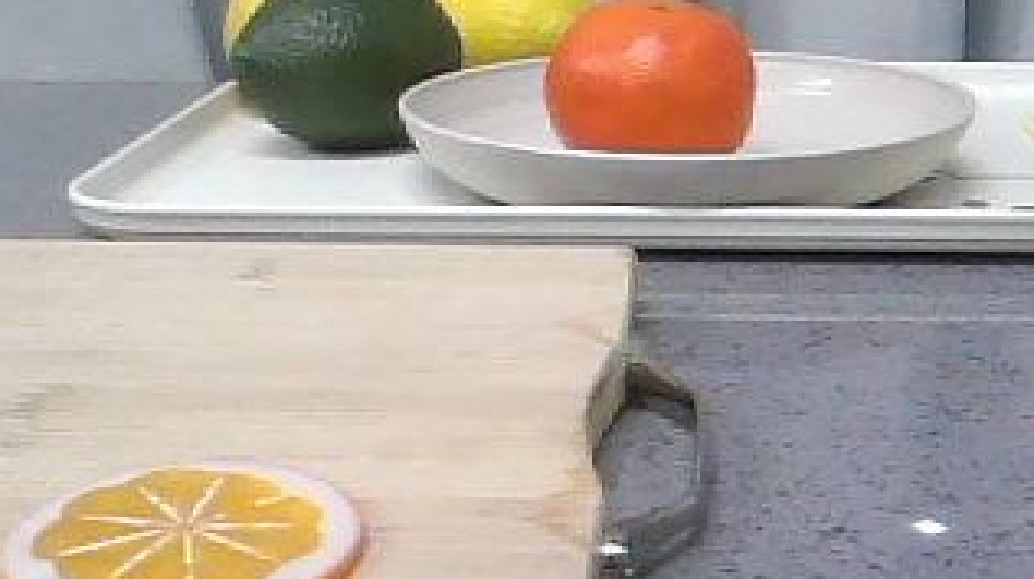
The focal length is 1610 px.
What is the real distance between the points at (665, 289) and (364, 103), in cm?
16.5
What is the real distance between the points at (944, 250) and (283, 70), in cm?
24.8
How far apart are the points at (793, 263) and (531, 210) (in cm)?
8.0
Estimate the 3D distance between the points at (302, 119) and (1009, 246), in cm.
26.2
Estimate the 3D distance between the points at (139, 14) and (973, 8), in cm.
39.6
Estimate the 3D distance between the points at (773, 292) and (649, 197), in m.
0.05
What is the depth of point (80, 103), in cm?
76.0
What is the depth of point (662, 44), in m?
0.51
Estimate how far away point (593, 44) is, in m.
0.52
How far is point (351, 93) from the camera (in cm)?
57.4
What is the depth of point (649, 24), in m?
0.52
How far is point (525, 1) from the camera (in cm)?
64.1
